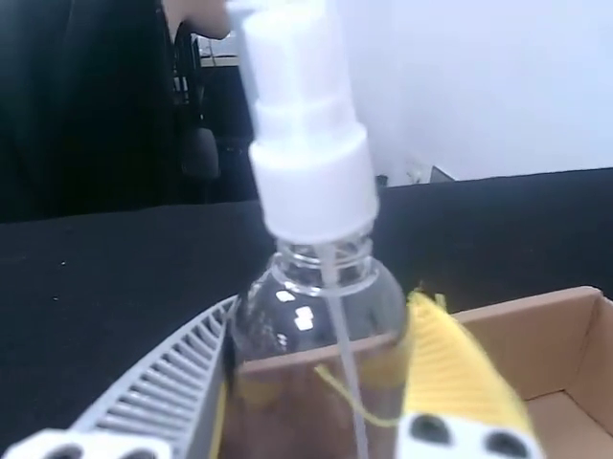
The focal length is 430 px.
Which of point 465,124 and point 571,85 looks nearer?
point 571,85

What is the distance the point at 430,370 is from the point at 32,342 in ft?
0.70

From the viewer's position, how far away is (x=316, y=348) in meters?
0.09

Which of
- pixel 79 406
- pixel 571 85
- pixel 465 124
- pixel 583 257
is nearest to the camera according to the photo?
pixel 79 406

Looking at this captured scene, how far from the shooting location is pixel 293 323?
0.311ft

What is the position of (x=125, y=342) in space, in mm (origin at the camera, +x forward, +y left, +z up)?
(225, 87, -61)

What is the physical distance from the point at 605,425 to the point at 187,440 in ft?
0.60

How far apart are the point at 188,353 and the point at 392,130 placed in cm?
148.9

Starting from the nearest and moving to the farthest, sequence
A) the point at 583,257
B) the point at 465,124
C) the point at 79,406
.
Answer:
the point at 79,406, the point at 583,257, the point at 465,124

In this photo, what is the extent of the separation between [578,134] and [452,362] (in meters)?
0.84

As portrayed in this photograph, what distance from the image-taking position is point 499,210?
0.34 m

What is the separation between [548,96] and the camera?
2.695 ft

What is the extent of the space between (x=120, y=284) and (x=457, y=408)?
9.05 inches

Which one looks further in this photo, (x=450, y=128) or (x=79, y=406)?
(x=450, y=128)

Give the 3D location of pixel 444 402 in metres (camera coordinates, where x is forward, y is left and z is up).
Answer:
(0.086, -0.029, -0.035)

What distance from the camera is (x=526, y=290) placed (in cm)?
26.2

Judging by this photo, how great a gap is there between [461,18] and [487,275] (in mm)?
987

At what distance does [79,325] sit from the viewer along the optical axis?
237 millimetres

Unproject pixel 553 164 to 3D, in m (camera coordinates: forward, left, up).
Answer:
(0.835, -0.492, 0.112)

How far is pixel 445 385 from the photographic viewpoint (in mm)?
90

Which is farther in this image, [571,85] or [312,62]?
[571,85]

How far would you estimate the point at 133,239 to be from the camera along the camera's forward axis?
0.31m

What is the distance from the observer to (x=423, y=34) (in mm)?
1232
